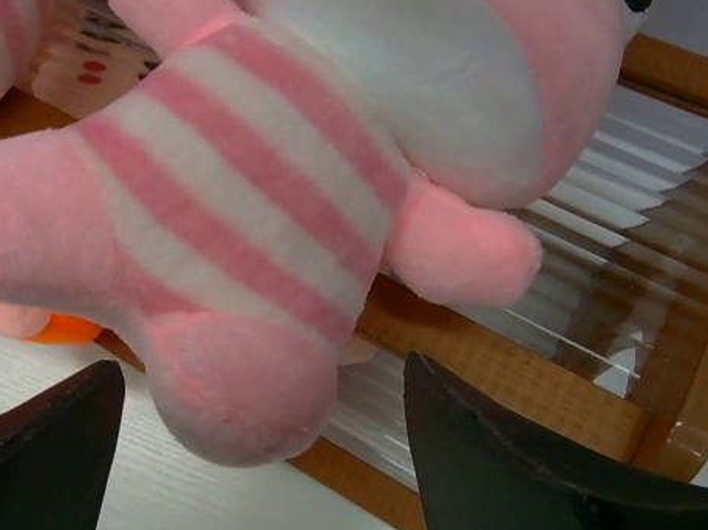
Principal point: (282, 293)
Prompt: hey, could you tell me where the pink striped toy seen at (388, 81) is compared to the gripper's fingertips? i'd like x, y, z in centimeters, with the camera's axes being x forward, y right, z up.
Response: (-0.8, 3.0, 6.8)

